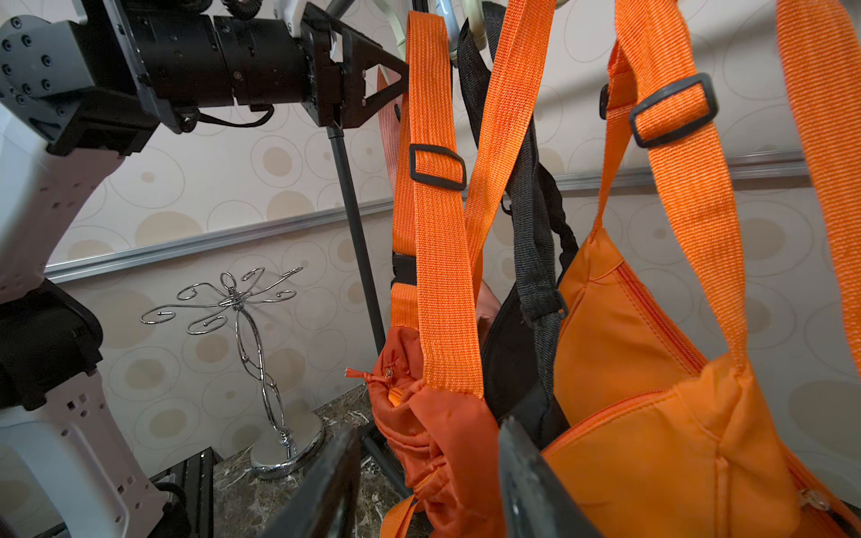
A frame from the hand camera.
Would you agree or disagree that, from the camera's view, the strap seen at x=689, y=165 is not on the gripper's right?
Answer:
Disagree
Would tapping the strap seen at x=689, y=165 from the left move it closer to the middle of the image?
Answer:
No
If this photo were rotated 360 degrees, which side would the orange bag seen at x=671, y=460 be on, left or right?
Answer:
Right
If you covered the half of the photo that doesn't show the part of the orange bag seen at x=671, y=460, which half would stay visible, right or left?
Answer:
Right
